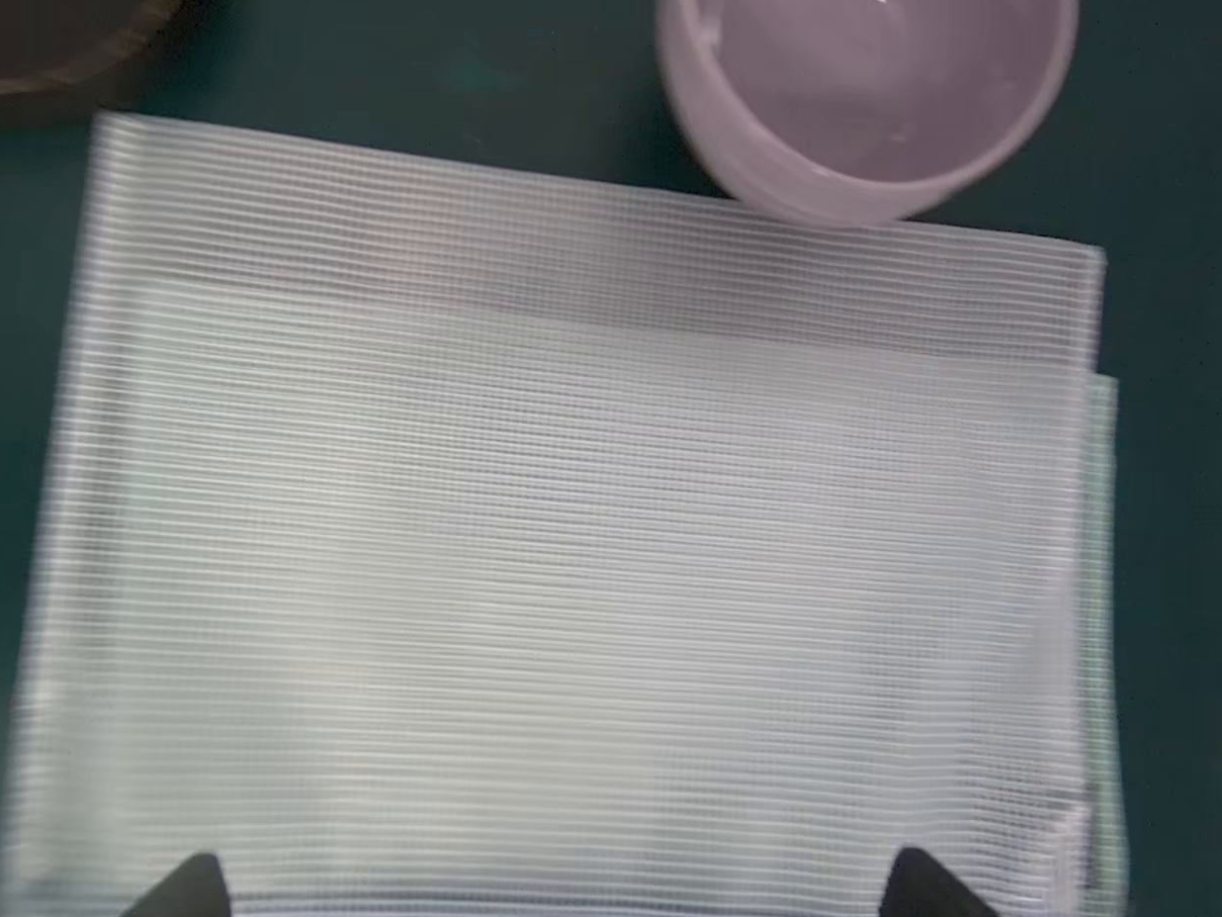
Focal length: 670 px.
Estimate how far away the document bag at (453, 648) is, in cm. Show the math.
Real size ≈ 39.1 cm
Edge pixels: (32, 591), (1116, 739)
Apparent size = sqrt((1116 - 32)^2 + (739 - 591)^2) = 1094 px
Depth = focal length * real size / apparent size = 670 * 39.1 / 1094 = 23.9 cm
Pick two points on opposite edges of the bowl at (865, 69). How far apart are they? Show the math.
Real size ≈ 11.1 cm
Edge pixels: (663, 81), (1064, 81)
Apparent size = 1064 - 663 = 401 px
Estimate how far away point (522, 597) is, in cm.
23.4
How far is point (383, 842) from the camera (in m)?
0.23
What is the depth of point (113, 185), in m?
0.23
